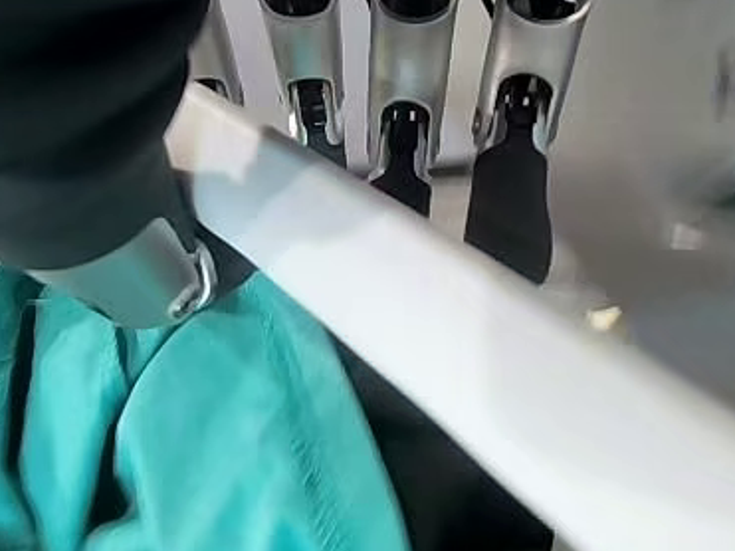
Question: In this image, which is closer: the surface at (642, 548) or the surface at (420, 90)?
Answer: The surface at (642, 548).

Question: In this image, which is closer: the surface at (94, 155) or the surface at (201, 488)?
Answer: The surface at (94, 155).

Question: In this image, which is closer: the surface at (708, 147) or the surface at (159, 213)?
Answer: The surface at (159, 213).

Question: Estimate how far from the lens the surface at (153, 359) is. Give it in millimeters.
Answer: About 126 millimetres.

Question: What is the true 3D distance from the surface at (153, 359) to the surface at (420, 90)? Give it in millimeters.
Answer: About 81 millimetres.

